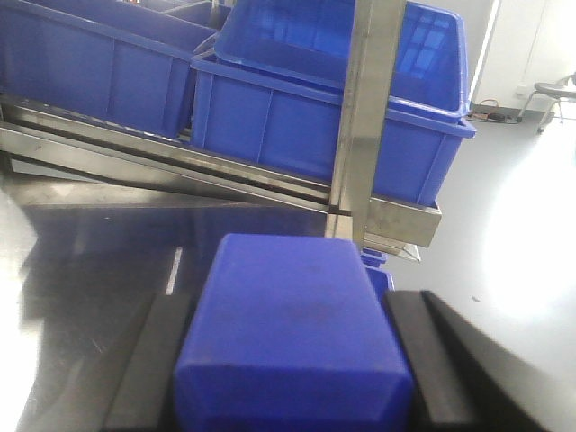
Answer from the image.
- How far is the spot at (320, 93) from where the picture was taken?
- It's 0.715 metres away.
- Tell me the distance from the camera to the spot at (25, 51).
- 0.780 metres or so.
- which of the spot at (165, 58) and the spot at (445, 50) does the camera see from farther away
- Probably the spot at (445, 50).
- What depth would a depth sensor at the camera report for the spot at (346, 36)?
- The depth is 0.973 metres.
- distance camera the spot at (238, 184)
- It's about 0.763 metres away.
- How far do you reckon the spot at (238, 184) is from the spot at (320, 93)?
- 0.204 metres or so.
